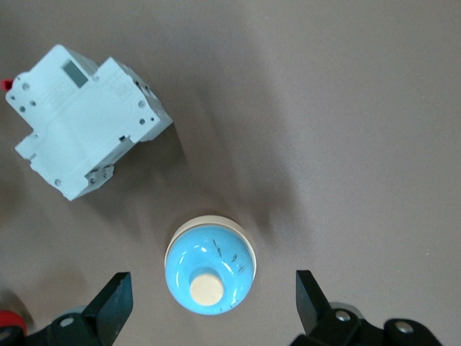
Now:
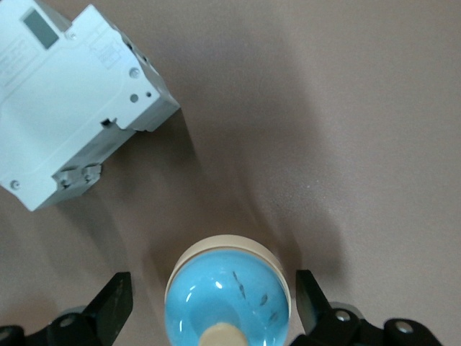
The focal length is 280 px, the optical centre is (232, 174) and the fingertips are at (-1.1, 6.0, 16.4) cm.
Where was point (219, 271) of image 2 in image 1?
[203, 240]
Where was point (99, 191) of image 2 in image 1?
[113, 184]
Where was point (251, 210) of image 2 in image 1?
[227, 196]
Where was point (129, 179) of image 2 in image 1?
[134, 174]
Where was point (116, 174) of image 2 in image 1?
[124, 171]
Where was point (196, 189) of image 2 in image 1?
[185, 182]
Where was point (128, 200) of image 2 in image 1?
[135, 191]
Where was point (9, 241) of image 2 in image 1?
[43, 222]
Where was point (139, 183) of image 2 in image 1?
[142, 178]
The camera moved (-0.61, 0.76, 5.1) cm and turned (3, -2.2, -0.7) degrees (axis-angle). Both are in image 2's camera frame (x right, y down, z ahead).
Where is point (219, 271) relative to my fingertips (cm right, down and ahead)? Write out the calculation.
In image 1: (203, 240)
Lens distortion: small
Corrected for the turn = (203, 240) rotated by (-3, 2.2, 0.7) degrees = (213, 255)
Disparity in y = 255 - 271 = -16 px
Pixels from centre = 255 - 174 = 81 px
Depth = (focal length × move down - pixels from centre × move ahead) / disparity = (280 × 0.76 - 81 × 5.1) / (-16) = (212.8 - 413.1) / (-16) = -200.3 / (-16) = 12.5 cm
Right of the camera = (x - centre x) × depth / focal length = (219 - 232) × 12.5 / 280 = -0.6 cm
Down from the camera = (y - centre y) × depth / focal length = (271 - 174) × 12.5 / 280 = 4.3 cm
From the fingertips = (right, down, depth) - fingertips = (-0.6, 4.3, 12.5) - (-1.1, 6.0, 16.4) = (0.5, -1.7, -3.9) cm
Would closing now pinch that exact spot? no
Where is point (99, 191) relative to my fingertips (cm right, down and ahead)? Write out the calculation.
In image 1: (113, 184)
Lens distortion: small
Corrected for the turn = (113, 184) rotated by (-3, 2.2, 0.7) degrees = (125, 197)
Disparity in x = 125 - 99 = 26 px
Pixels from centre = 125 - 232 = -107 px
Depth = (focal length × move right - pixels from centre × move ahead) / disparity = (280 × (-0.61) - (-107) × 5.1) / 26 = (-170.8 - (-545.7)) / 26 = 374.9 / 26 = 14.4 cm
Right of the camera = (x - centre x) × depth / focal length = (99 - 232) × 14.4 / 280 = -6.8 cm
Down from the camera = (y - centre y) × depth / focal length = (191 - 174) × 14.4 / 280 = 0.9 cm
From the fingertips = (right, down, depth) - fingertips = (-6.8, 0.9, 14.4) - (-1.1, 6.0, 16.4) = (-5.7, -5.1, -2.0) cm
Would closing now pinch that exact spot? no
